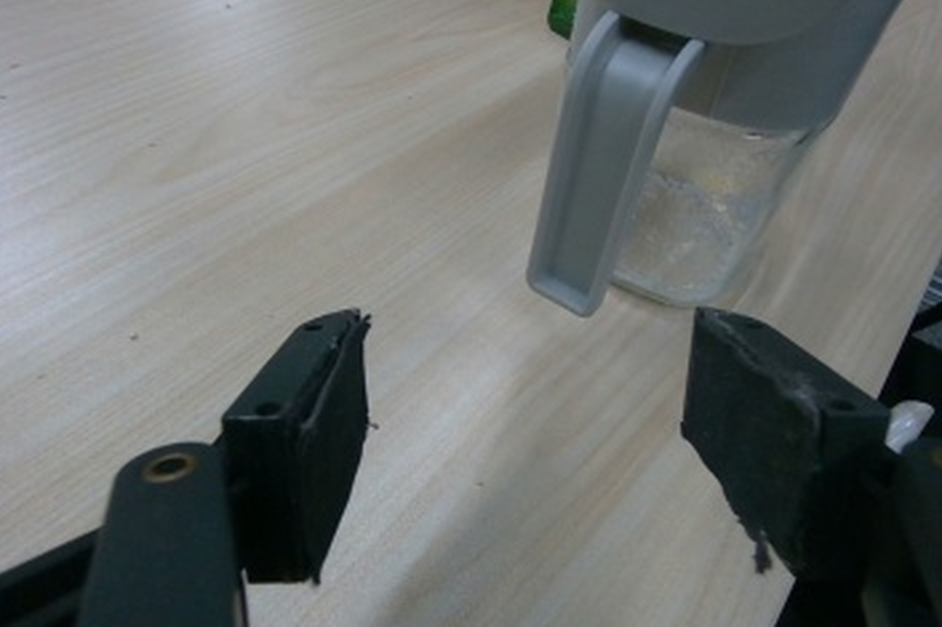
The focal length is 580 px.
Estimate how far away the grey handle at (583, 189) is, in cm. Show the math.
Physical size ≈ 6.8 cm
Edge pixels: (541, 294), (645, 37)
Size in pixels = sqrt((645 - 541)^2 + (294 - 37)^2) = 277 px
Depth = focal length * physical size / size in pixels = 580 * 6.8 / 277 = 14.2 cm
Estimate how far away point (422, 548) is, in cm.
13.5
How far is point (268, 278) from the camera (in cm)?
18.6
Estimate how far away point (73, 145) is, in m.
0.226
